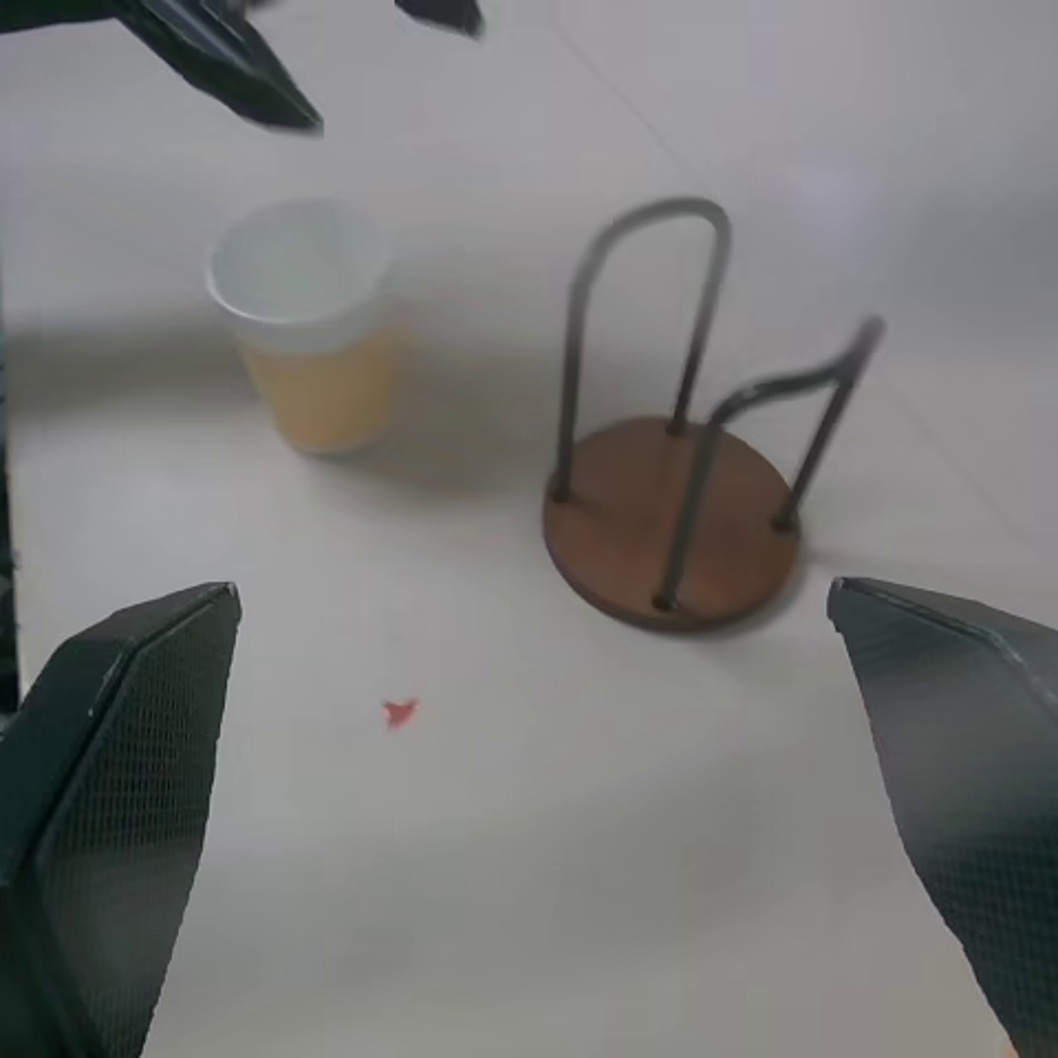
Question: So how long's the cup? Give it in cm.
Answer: 10.3

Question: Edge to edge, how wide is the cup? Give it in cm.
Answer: 6.3

